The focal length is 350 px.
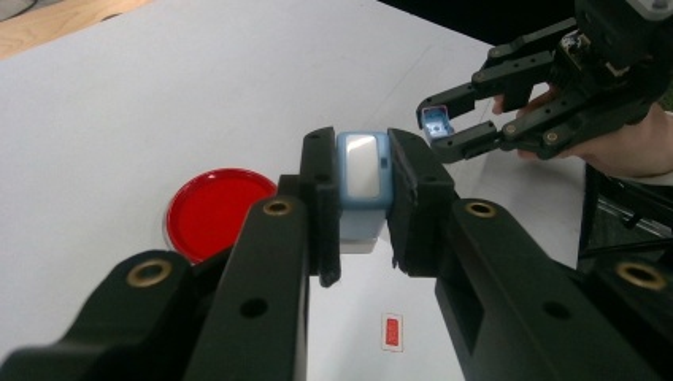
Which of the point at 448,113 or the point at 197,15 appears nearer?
the point at 448,113

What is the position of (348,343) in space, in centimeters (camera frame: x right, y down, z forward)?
(0.7, 8.9, 20.0)

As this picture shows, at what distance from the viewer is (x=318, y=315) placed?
208 mm

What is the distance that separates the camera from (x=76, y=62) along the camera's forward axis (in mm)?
310

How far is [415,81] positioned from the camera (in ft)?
1.224

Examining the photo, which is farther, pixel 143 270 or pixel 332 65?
pixel 332 65

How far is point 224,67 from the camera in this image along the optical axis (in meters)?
0.338

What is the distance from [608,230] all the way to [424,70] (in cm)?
132.2

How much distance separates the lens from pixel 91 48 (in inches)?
12.76

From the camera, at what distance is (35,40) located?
0.349 meters

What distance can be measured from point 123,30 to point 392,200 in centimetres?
37.9

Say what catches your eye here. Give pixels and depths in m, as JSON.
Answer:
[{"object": "red petri dish", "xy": [211, 210], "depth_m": 0.226}, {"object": "small red rectangle", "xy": [391, 330], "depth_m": 0.209}]

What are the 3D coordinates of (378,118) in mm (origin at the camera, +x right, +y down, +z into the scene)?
(40, -69, 326)

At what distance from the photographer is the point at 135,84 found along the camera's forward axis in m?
0.305

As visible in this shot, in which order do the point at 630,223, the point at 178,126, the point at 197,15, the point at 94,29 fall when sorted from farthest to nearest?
1. the point at 630,223
2. the point at 197,15
3. the point at 94,29
4. the point at 178,126

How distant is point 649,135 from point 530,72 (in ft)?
0.275

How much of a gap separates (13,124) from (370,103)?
29.1 centimetres

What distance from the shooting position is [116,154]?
0.256m
